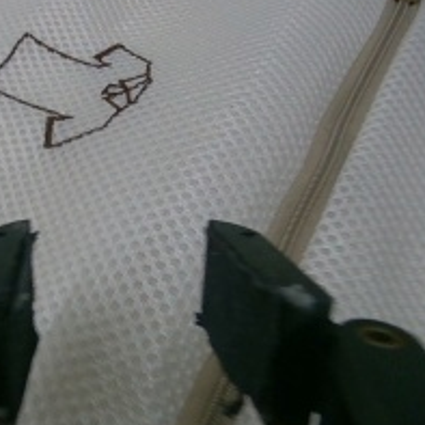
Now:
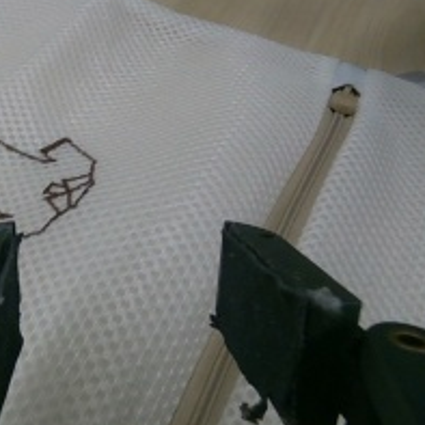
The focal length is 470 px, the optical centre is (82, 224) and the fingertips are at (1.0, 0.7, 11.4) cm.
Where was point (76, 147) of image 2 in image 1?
[130, 52]
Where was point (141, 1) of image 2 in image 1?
out of view
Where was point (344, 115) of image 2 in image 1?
[408, 2]
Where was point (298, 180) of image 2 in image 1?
[361, 66]
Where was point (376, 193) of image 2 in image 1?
out of view
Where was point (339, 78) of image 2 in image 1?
out of view
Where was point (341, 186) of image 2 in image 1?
[407, 72]
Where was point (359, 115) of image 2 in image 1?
out of view
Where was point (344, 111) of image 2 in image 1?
out of view
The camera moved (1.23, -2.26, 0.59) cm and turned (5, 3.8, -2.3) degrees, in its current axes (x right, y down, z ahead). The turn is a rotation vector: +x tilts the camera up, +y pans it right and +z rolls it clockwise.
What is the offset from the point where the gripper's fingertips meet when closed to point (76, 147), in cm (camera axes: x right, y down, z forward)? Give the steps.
In image 1: (130, 52)
Lens distortion: small
Without the rotation = (130, 52) rotated by (-5, -3.8, 2.3) degrees = (104, 99)
Disparity in y = 99 - 147 = -48 px
Pixels from centre = 99 - 224 = -125 px
Depth = (focal length × move down - pixels from centre × move ahead) / disparity = (470 × (-2.26) - (-125) × 0.59) / (-48) = (-1062.2 - (-73.75)) / (-48) = -988.45 / (-48) = 20.6 cm
Right of the camera = (x - centre x) × depth / focal length = (76 - 82) × 20.6 / 470 = -0.3 cm
Down from the camera = (y - centre y) × depth / focal length = (147 - 224) × 20.6 / 470 = -3.4 cm
Offset = (right, down, depth) - fingertips = (-0.3, -3.4, 20.6) - (1.0, 0.7, 11.4) = (-1.3, -4.1, 9.2) cm
Is that point where the fingertips would close? no
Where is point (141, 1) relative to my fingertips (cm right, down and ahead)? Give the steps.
In image 1: out of view, so can't triangulate
Depth by eye ≈ 26.7 cm
Right of the camera = (x - centre x) × depth / focal length = (141 - 82) × 26.7 / 470 = 3.4 cm
Down from the camera = (y - centre y) × depth / focal length = (1 - 224) × 26.7 / 470 = -12.7 cm
Offset = (right, down, depth) - fingertips = (3.4, -12.7, 26.7) - (1.0, 0.7, 11.4) = (2.4, -13.4, 15.3) cm
Is that point where the fingertips would close? no
